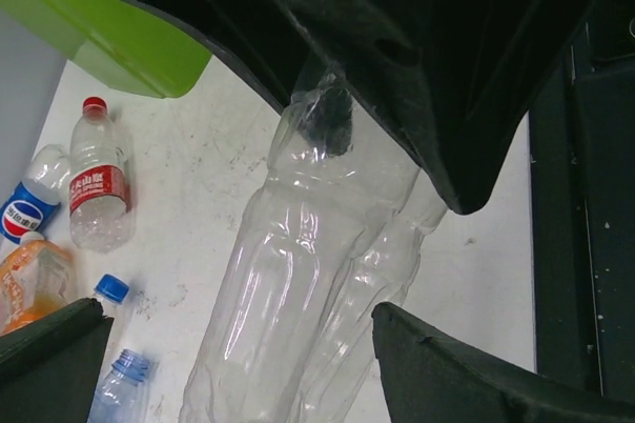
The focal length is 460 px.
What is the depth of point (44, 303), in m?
0.50
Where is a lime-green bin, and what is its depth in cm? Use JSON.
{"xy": [147, 60], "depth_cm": 51.9}
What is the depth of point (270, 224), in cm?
12.5
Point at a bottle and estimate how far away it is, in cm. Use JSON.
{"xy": [23, 215], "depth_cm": 60.2}
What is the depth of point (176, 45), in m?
0.53
